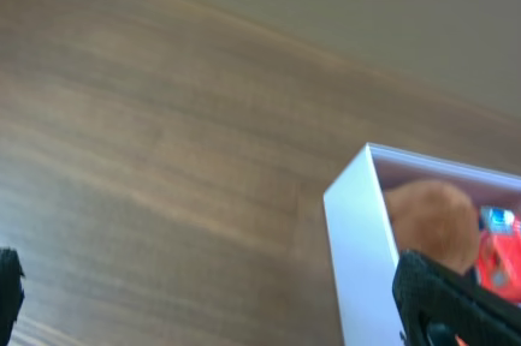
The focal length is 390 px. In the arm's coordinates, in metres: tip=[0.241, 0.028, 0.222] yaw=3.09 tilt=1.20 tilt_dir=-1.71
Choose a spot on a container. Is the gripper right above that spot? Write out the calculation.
Container: pixel (356, 238)
Going straight down, the gripper lands: below the image
Error right in the image: about 0.179 m
Error up in the image: about 0.120 m
Image right, in the arm's axes = (cos(yaw), sin(yaw)) = (cos(3.09), sin(3.09)) = (-0.999, 0.052)
Image up, in the arm's axes = (-sin(yaw), cos(yaw)) = (-0.052, -0.999)
Move = error right * image right + error up * image up = 0.179 * (-0.999, 0.052) + 0.120 * (-0.052, -0.999) = (-0.185, -0.111) m
Goal = tip + move = (0.241, 0.028) + (-0.185, -0.111) = (0.056, -0.083) m
Distance to move = sqrt((-0.185)^2 + (-0.111)^2) = 0.216 m
Lined up (within 0.02 m)? 0.216 >= 0.02, so no
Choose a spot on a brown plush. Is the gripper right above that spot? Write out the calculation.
Brown plush: pixel (432, 216)
Going straight down, the gripper lands: below the image
Error right in the image: about 0.237 m
Error up in the image: about 0.132 m
Image right, in the arm's axes = (cos(yaw), sin(yaw)) = (cos(3.09), sin(3.09)) = (-0.999, 0.052)
Image up, in the arm's axes = (-sin(yaw), cos(yaw)) = (-0.052, -0.999)
Move = error right * image right + error up * image up = 0.237 * (-0.999, 0.052) + 0.132 * (-0.052, -0.999) = (-0.244, -0.120) m
Goal = tip + move = (0.241, 0.028) + (-0.244, -0.120) = (-0.003, -0.092) m
Distance to move = sqrt((-0.244)^2 + (-0.120)^2) = 0.272 m
Lined up (within 0.02 m)? 0.272 >= 0.02, so no
